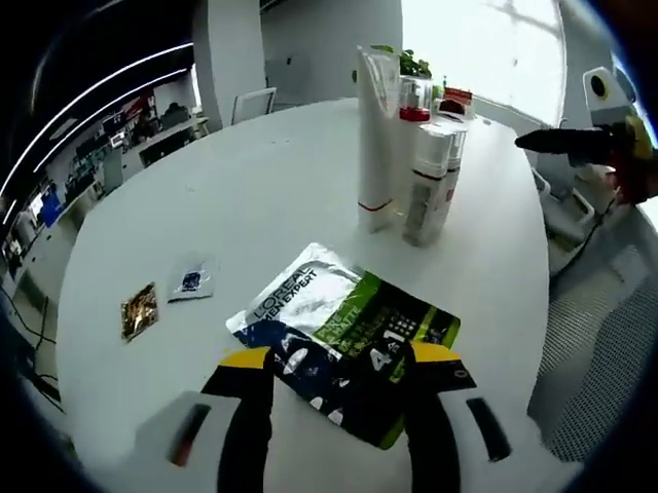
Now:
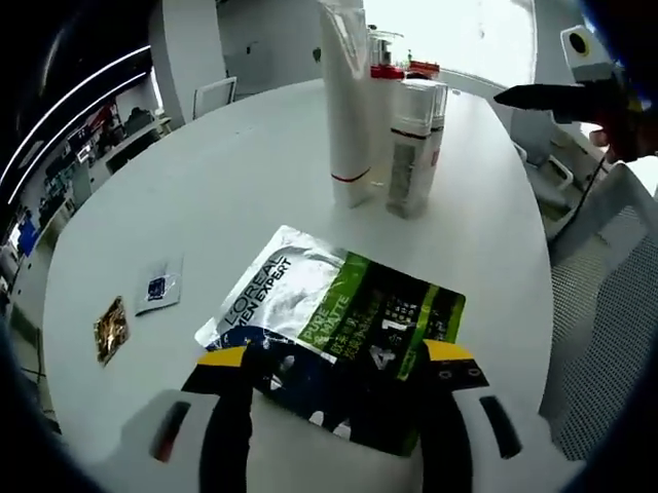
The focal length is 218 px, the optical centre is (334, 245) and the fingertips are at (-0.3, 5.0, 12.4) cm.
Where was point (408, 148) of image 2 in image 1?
[425, 187]
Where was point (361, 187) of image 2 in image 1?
[382, 215]
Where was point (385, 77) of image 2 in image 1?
[411, 120]
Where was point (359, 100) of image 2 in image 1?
[387, 138]
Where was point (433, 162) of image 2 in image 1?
[448, 198]
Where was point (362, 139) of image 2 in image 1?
[386, 174]
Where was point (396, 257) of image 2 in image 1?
[404, 279]
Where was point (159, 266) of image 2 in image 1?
[195, 262]
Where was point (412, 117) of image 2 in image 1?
[431, 161]
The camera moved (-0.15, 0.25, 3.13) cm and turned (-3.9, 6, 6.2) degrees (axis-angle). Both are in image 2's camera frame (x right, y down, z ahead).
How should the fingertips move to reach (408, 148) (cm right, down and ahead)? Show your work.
Same point in image 1: (425, 187)
Lens distortion: too large to triangulate
Depth by eye ≈ 14.6 cm
Right of the camera ≈ 5.6 cm
Down from the camera ≈ -7.3 cm
From the fingertips = (right, down, depth) − fingertips = (5.6, -7.3, 14.6) − (-0.3, 5.0, 12.4) = (5.9, -12.3, 2.2) cm
Between the fingers? no
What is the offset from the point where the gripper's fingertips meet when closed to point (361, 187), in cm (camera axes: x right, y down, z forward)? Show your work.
Same point in image 1: (382, 215)
Lens distortion: small
Without the rotation = (382, 215) rotated by (3.9, -6, -6.2) degrees = (355, 197)
Shift in y = 197 − 187 = 10 px
Pixels from centre = 197 − 245 = -48 px
Depth = (focal length × move down − pixels from centre × move ahead) ÷ shift = (218 × 0.25 − (-48) × 3.13) ÷ 10 = (54.5 − (-150.24)) ÷ 10 = 204.74 ÷ 10 = 20.5 cm
Right of the camera ≈ 2.6 cm
Down from the camera ≈ -5.6 cm
From the fingertips = (right, down, depth) − fingertips = (2.6, -5.6, 20.5) − (-0.3, 5.0, 12.4) = (2.9, -10.6, 8.1) cm
Between the fingers? no
